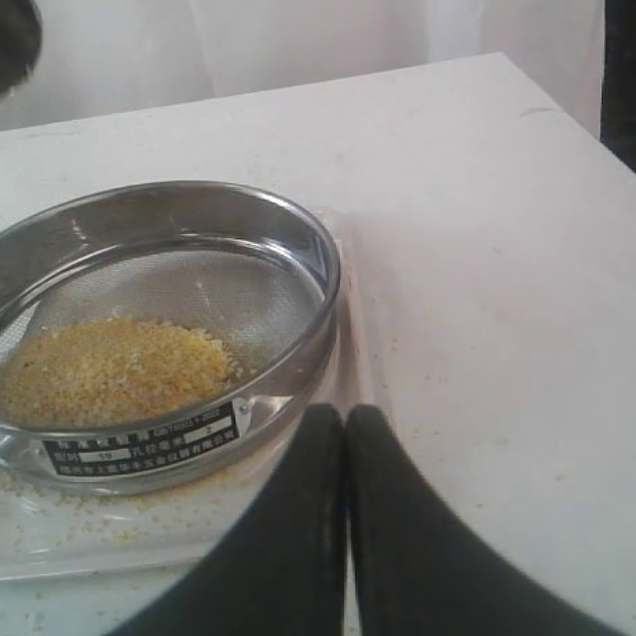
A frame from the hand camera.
To slide the white tray at 0,526 to the nearest side edge of the photo, which way should it move, right or left? Answer: Left
Swiping the sieve away from the gripper: left or right, from the camera's view? Answer: Left
In a vertically flipped version of this photo, is the white tray at 0,526 on the left or right? Answer: Left
